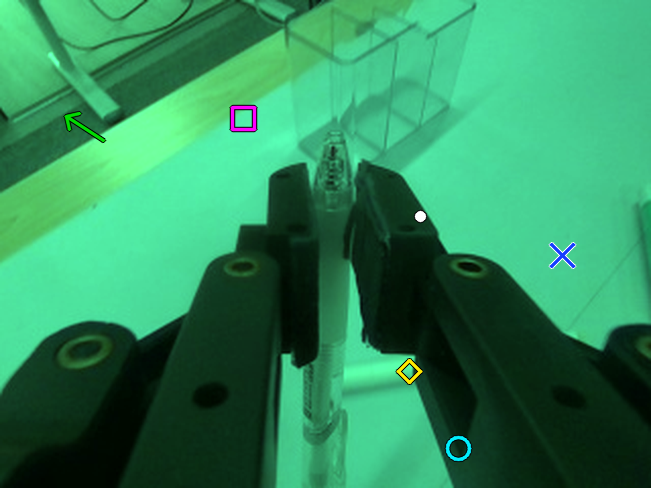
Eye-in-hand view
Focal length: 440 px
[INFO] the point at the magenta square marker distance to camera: 0.38 m
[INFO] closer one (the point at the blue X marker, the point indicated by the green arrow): the point at the blue X marker
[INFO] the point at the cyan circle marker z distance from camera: 0.07 m
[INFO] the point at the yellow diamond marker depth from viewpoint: 0.25 m
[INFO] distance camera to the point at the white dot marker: 0.09 m
